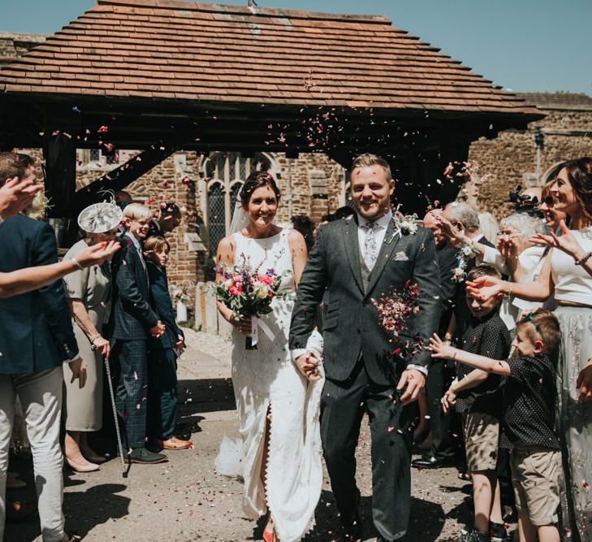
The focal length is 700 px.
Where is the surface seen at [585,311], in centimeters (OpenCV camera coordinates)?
(169, 24, 408)

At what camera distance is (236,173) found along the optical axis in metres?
25.5

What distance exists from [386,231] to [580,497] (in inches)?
75.2

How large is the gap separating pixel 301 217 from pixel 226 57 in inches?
96.7

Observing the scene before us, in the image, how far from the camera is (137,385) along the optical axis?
6.53 meters

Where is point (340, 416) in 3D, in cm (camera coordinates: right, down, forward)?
(27, 89, 427)

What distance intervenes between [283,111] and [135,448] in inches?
167

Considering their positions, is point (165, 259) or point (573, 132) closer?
point (165, 259)

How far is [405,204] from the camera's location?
394 inches

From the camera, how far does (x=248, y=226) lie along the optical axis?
518cm

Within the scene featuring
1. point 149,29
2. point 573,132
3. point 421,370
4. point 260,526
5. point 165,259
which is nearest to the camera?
point 421,370

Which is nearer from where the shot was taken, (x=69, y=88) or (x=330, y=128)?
(x=69, y=88)

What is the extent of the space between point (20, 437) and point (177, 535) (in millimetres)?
1569

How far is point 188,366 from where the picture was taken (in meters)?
12.3

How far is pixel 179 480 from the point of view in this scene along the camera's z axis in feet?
19.5

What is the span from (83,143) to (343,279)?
667 cm

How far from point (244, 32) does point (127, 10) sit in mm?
1648

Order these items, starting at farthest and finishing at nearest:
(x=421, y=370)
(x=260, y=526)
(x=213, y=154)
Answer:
1. (x=213, y=154)
2. (x=260, y=526)
3. (x=421, y=370)

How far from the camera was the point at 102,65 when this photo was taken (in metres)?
8.38

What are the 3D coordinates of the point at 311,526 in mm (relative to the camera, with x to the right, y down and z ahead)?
(99, 1645, 4480)

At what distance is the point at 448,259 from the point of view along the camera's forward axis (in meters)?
6.42

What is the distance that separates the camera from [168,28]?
970 centimetres

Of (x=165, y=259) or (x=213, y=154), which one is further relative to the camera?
(x=213, y=154)
